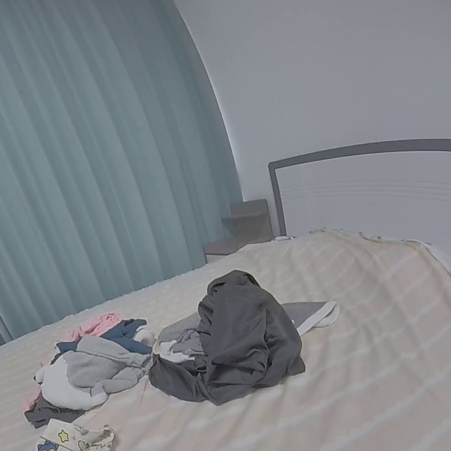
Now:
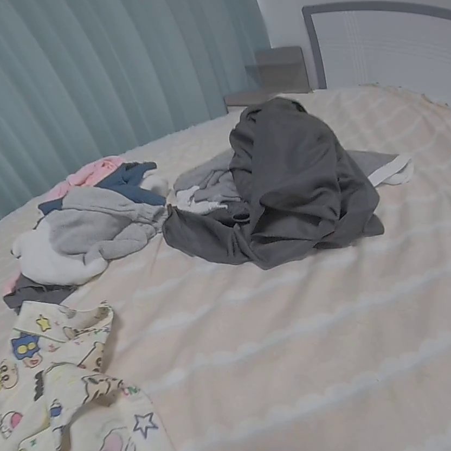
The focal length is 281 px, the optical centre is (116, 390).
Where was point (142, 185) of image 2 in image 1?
[135, 338]
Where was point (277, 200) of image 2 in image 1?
[224, 359]
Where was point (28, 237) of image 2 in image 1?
[48, 370]
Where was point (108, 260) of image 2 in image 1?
[108, 393]
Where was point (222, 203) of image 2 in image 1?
[191, 356]
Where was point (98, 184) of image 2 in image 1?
[104, 334]
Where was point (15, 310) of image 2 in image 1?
[33, 424]
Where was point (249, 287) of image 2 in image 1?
[206, 418]
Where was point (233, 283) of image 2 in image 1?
[195, 416]
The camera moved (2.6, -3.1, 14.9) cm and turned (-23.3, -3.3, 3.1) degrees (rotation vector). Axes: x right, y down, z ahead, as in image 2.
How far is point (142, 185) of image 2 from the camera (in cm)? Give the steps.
Match in image 1: (135, 338)
Lens distortion: too large to triangulate
Depth by eye ≈ 45.5 cm
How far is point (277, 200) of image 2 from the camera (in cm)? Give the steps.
Match in image 1: (224, 359)
Lens distortion: too large to triangulate
Depth by eye ≈ 26.0 cm
